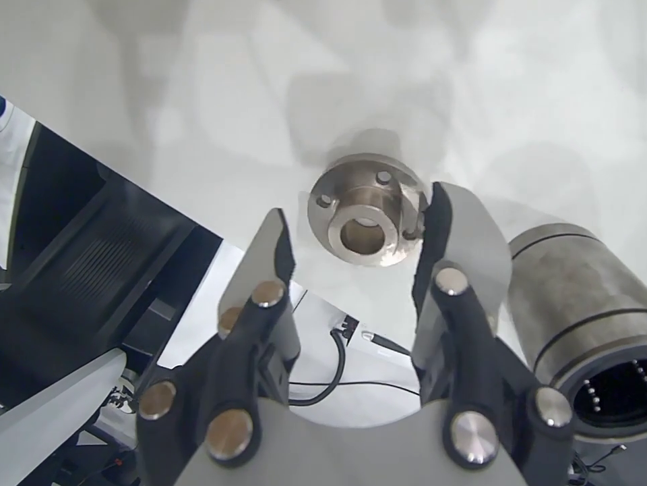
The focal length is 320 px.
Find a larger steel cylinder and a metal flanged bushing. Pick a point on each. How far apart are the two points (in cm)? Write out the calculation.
Larger steel cylinder: at (596, 336), depth ≈ 9.1 cm
Metal flanged bushing: at (365, 204), depth ≈ 12.0 cm
Offset across the image ≈ 8.0 cm
Depth offset = 12.0 − 9.1 = 2.9 cm
Distance = √(offset across the image² + depth offset²) = √(8.0² + 2.9²) = 8.5 cm
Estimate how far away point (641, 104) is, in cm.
11.8
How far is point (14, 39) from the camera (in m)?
0.143
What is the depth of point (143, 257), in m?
0.532
